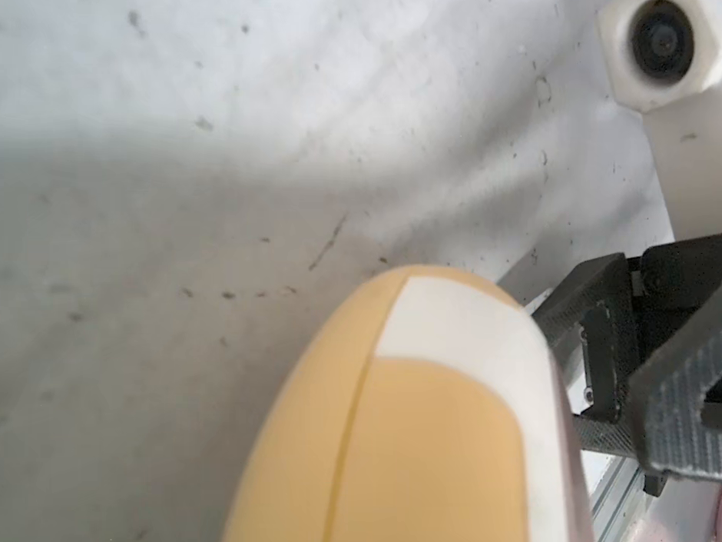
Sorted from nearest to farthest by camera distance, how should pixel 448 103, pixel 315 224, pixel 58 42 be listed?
pixel 58 42
pixel 315 224
pixel 448 103

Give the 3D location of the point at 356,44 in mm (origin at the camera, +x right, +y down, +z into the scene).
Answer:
(1, -37, 98)

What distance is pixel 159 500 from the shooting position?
0.290 feet

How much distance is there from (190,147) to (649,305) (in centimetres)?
14.6

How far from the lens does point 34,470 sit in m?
0.08

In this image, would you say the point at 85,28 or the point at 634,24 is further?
the point at 634,24

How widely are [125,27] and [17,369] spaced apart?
40 millimetres

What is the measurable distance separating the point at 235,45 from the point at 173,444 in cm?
5.6

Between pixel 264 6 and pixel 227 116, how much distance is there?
16mm

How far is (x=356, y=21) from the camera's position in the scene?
3.84 inches

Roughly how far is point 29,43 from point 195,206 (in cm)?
2.3

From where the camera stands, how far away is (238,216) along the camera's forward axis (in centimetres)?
8.8

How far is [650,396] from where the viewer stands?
88mm

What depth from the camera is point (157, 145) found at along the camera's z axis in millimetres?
79

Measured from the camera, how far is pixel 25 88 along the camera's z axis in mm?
70

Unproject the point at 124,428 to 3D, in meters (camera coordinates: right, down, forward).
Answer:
(-0.032, 0.021, 0.083)

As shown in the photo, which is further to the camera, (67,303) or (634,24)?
(634,24)

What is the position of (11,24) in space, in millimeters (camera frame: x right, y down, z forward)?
(-35, -23, 68)

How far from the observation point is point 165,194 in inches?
3.17

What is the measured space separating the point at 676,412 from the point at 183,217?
0.299 ft

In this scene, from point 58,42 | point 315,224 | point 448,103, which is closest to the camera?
point 58,42

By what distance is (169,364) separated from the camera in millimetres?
85

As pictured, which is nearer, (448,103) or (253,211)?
(253,211)
